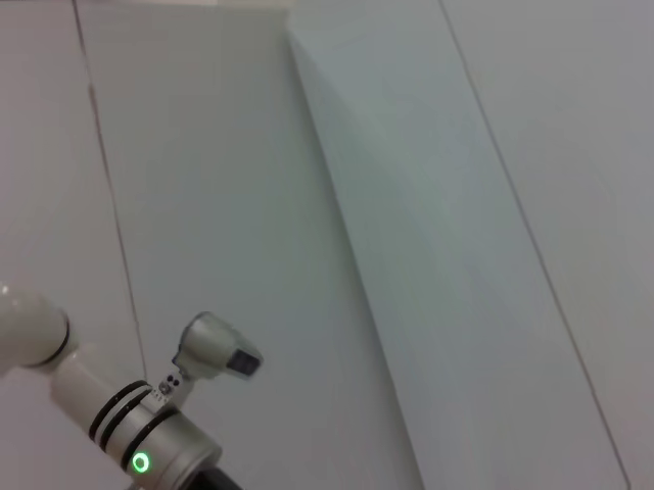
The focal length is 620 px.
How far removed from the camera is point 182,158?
100.4 centimetres

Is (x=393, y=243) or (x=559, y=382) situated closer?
(x=559, y=382)

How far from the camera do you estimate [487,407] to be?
80.1cm

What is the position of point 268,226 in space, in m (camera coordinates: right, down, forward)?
(-0.109, -0.034, 1.024)

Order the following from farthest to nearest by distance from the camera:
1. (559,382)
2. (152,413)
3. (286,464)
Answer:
(286,464) → (559,382) → (152,413)

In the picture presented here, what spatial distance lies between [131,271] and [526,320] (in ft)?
1.834

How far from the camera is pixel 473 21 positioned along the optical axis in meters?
0.768

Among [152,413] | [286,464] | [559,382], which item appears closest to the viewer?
[152,413]

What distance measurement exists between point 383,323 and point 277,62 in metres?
0.522

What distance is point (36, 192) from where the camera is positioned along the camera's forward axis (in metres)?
0.903

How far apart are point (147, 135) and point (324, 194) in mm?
308

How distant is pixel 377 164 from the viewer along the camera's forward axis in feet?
3.162

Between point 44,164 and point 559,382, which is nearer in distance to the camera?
point 559,382

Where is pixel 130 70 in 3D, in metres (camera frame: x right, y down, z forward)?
(-0.335, -0.290, 1.027)

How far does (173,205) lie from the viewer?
0.972 m

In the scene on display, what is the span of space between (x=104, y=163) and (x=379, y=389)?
557 millimetres

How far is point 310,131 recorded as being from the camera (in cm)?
112.4

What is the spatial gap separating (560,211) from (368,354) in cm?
45.3

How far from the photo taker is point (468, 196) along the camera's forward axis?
2.600ft

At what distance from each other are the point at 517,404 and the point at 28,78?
0.851m

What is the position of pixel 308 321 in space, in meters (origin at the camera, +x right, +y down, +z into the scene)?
(-0.042, 0.121, 0.997)

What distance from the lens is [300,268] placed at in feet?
3.352
